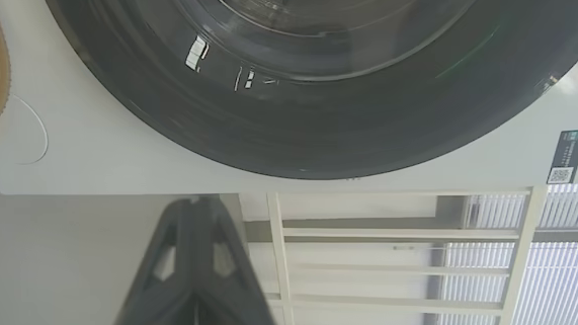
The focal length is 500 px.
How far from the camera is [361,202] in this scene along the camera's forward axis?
1670 millimetres

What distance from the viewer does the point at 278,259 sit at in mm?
1782

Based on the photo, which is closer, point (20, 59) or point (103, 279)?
point (20, 59)

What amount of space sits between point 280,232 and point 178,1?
1360 mm

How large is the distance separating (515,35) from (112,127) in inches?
14.91

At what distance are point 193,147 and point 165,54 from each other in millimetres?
91

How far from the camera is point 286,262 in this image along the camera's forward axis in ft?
5.950

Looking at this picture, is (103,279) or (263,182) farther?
(103,279)

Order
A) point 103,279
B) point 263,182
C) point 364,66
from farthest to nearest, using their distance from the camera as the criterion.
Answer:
point 103,279 → point 263,182 → point 364,66

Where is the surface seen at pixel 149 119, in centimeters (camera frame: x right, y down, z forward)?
(-12.8, -3.8, 44.2)

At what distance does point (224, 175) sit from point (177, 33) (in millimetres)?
175

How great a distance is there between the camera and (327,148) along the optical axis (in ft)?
1.507

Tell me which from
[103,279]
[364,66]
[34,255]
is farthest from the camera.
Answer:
[103,279]

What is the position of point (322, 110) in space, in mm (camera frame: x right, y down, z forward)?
(29, -46, 451)

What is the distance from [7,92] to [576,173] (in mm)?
556

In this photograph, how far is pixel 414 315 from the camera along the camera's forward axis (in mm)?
1805

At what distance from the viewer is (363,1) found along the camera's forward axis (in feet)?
1.396

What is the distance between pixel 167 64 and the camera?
16.61 inches

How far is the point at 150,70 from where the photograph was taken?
0.416 m

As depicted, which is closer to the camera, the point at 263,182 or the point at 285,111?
the point at 285,111

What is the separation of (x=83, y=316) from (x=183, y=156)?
0.468 m

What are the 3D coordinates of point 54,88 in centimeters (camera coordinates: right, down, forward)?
(-24.2, -7.5, 47.9)

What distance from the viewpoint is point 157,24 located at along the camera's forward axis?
41.3 centimetres
